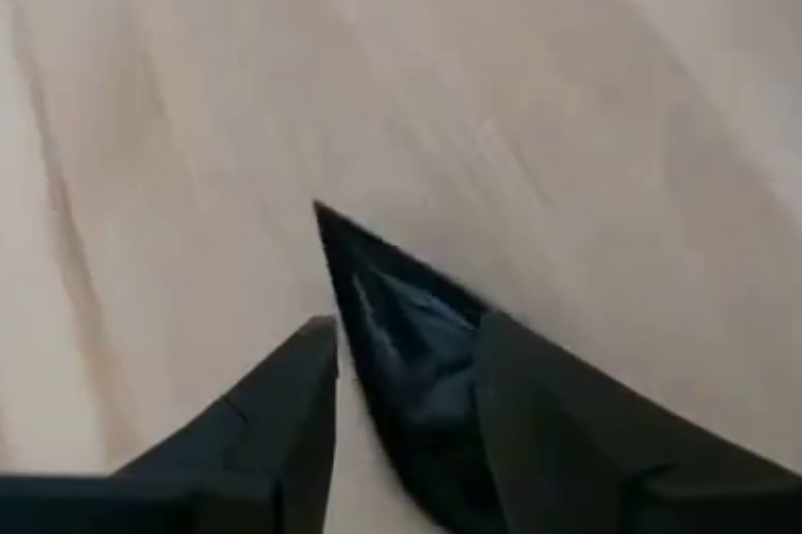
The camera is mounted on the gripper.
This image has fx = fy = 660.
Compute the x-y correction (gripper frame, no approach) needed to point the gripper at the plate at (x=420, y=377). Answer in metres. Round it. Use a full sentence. To center the plate at (x=420, y=377) on the tool axis, the gripper moves 0.01 metres right and 0.04 metres down.
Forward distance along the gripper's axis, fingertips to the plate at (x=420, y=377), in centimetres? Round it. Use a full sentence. Measured along the approach axis, the fingertips are short of the plate at (x=420, y=377) by 4 centimetres.
